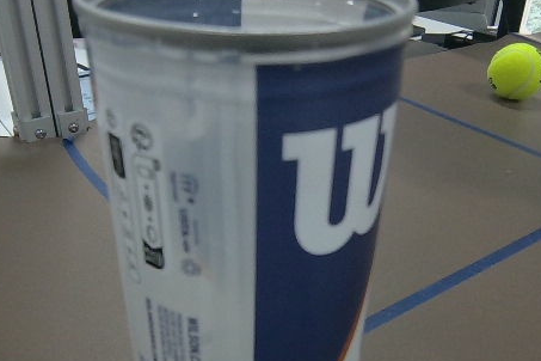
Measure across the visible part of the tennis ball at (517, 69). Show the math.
Physical span ≈ 6.7 cm
Edges: (517, 43), (517, 99)
Apparent span = 99 - 43 = 56 px
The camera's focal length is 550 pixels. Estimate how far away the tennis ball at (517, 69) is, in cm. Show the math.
Distance from the camera = focal length * physical span / apparent span = 550 * 6.7 / 56 = 65.8 cm
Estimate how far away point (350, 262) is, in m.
0.134
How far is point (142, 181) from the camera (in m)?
0.118
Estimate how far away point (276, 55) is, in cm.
9.8
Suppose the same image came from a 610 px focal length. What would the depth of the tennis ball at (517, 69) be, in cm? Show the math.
Distance from the camera = focal length * physical span / apparent span = 610 * 6.7 / 56 = 73.0 cm
